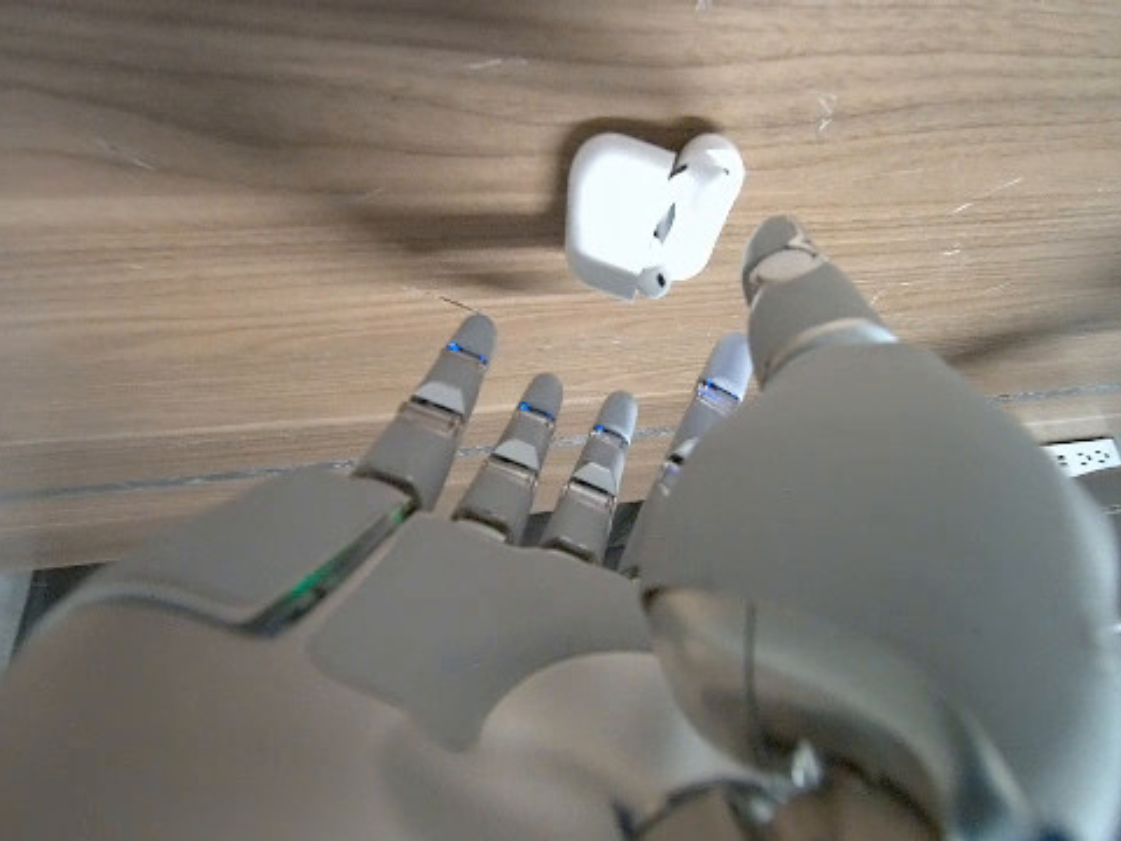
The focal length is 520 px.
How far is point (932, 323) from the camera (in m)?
0.319
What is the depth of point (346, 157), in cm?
15.7
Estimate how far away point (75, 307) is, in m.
0.197
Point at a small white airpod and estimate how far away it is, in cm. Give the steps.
Position in the image: (650, 202)
Edge pixels: (568, 216), (727, 216)
Span in pixels = 727 − 568 = 159 px
Real span ≈ 5.3 cm
Depth = focal length × real span / span in pixels = 520 × 5.3 / 159 = 17.3 cm
